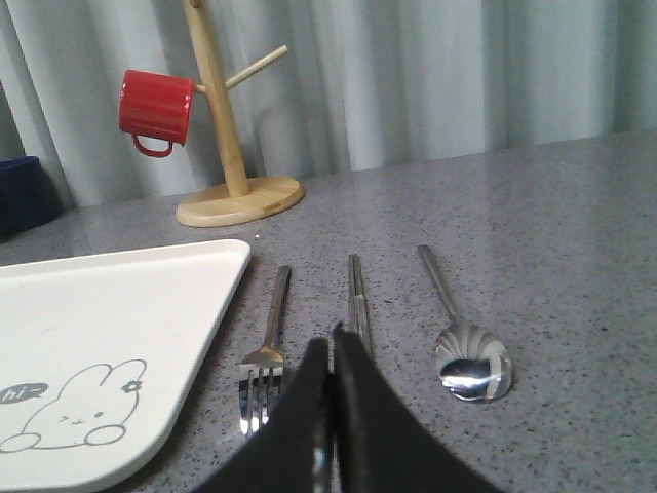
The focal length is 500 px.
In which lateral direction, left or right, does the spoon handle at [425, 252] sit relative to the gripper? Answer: Right.
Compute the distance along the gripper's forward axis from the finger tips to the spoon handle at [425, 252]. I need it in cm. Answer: 27.3 cm.
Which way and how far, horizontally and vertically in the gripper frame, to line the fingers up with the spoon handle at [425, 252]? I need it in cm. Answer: Right: 7.4 cm / down: 8.2 cm.
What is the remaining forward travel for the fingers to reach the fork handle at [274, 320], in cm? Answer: 19.5 cm.
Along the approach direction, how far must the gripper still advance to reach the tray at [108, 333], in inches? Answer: 8.2 in.
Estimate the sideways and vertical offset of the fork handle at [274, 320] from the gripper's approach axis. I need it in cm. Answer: Left: 3.8 cm / down: 10.0 cm.
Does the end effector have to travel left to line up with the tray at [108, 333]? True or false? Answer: True.
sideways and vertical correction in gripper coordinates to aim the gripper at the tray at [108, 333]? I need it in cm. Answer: Left: 15.5 cm / down: 11.8 cm.
